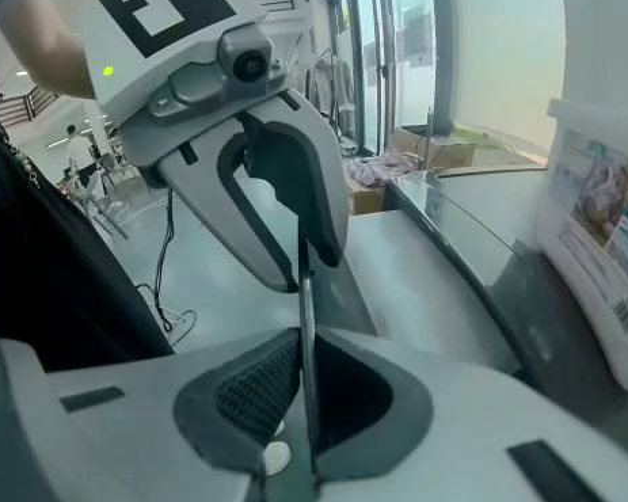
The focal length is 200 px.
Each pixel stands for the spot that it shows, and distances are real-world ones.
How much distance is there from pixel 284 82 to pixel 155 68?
0.071 metres

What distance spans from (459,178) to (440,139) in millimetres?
1033

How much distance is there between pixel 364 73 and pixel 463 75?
155.1 cm

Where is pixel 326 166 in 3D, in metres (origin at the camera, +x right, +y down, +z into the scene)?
(0.007, -0.050, 0.113)

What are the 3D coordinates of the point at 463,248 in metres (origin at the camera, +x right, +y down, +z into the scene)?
(0.098, 0.001, 0.118)

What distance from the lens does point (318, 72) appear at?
2.053 meters

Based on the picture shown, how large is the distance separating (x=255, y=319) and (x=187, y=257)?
814 millimetres

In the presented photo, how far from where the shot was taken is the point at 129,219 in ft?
6.395

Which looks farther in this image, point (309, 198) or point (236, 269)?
point (236, 269)

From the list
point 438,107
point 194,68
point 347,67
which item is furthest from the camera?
point 347,67

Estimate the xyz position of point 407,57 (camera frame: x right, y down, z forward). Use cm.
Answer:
(82.6, -162.3, 120.4)

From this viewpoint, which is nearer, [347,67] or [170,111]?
[170,111]

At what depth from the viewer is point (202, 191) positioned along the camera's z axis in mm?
90

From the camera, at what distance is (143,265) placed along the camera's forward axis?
1.389 meters

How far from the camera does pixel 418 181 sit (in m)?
0.201

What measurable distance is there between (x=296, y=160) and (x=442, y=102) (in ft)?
5.519

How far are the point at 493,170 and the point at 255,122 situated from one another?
0.297 m

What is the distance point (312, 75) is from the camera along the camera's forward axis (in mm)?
2124

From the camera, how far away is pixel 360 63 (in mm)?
1885

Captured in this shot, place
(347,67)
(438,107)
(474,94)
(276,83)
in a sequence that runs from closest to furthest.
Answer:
(276,83)
(474,94)
(438,107)
(347,67)

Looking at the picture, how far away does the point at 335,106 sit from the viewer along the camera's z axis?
2331mm

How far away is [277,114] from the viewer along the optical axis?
101 millimetres

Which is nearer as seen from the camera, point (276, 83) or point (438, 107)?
point (276, 83)
